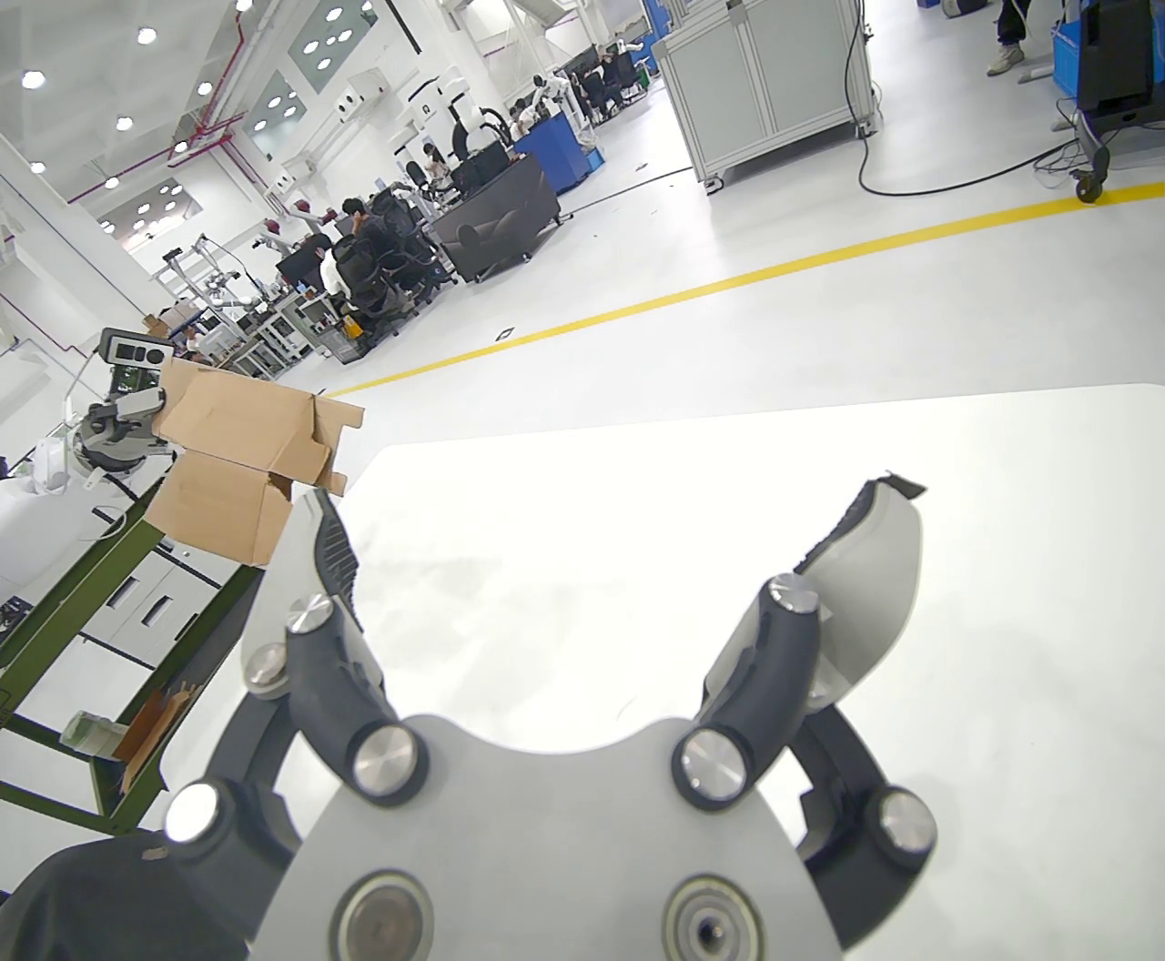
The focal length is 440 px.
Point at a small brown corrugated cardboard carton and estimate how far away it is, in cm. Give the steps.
Location: (248, 435)
Edge pixels: (221, 555), (265, 382)
Size in the image = sqrt((265 - 221)**2 + (555 - 382)**2) = 179 px
Real size ~ 15.2 cm
Distance from the camera = focal length * real size / size in the image = 440 * 15.2 / 179 = 37.4 cm
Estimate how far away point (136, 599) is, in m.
1.29
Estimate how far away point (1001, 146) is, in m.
1.53
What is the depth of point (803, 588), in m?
0.07
